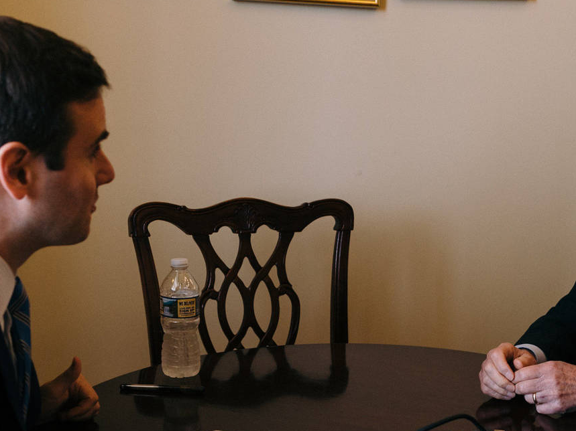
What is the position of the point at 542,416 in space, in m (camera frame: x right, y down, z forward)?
(0.46, 0.36, 1.42)

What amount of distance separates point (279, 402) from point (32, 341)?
1.25 metres

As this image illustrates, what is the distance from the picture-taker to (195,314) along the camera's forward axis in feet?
5.25

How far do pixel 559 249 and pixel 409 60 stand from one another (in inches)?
35.0

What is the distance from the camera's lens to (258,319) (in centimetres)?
262

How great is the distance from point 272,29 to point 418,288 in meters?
0.99

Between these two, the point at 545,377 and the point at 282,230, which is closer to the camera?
the point at 545,377

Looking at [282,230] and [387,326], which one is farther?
[387,326]

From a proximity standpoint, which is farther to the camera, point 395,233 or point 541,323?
point 395,233

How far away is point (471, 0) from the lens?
263cm

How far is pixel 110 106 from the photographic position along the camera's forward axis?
238 centimetres

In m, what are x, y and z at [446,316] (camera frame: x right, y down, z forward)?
(0.56, 0.36, 2.80)

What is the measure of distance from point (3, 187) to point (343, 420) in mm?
693

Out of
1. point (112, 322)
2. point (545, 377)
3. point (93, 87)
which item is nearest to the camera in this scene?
point (93, 87)

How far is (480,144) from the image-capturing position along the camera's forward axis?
273 cm

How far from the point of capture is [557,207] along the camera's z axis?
284cm

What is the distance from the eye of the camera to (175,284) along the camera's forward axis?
187cm

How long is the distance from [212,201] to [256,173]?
0.54 feet

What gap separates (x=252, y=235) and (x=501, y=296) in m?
0.98

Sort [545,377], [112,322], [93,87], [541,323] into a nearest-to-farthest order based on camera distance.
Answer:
1. [93,87]
2. [545,377]
3. [541,323]
4. [112,322]

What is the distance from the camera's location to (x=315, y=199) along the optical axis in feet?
8.35

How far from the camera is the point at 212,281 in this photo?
203 centimetres

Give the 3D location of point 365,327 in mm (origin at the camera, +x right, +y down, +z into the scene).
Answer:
(264, 386, 2713)
